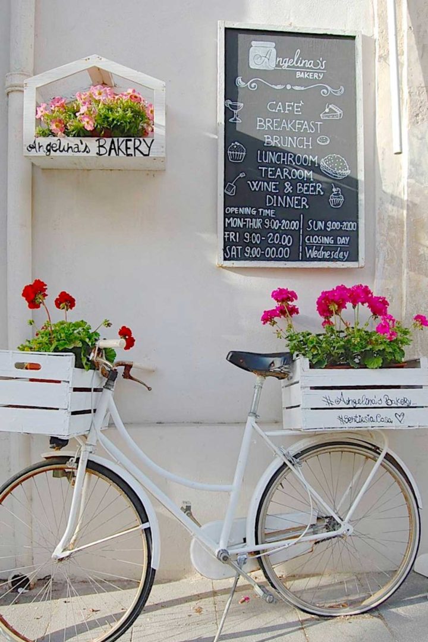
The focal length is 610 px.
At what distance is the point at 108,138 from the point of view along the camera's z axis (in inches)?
125

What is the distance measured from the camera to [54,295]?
356 cm

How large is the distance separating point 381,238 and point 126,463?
2.05m

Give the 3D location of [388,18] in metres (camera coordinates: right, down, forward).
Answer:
(1.05, -1.82, 3.64)

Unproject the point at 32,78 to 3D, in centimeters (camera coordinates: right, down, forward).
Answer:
(-96, -129, 322)

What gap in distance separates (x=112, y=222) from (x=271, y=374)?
52.7 inches

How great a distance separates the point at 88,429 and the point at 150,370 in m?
0.73

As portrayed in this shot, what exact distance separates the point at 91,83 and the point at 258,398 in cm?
210

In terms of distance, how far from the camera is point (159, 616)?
311cm

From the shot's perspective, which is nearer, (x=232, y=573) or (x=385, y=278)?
(x=232, y=573)

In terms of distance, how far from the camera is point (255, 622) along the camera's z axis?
3055 mm

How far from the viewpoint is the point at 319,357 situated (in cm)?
310

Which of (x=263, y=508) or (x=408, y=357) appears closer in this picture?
(x=263, y=508)

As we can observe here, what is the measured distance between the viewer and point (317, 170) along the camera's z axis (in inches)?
144

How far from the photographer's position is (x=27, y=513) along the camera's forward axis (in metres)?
3.44

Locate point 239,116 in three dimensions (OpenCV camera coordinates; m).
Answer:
(0.15, -1.22, 3.62)

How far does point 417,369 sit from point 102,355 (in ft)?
5.21

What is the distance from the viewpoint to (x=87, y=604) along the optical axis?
10.5 ft

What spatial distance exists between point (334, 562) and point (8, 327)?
7.70ft

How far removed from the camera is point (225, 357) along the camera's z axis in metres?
3.63
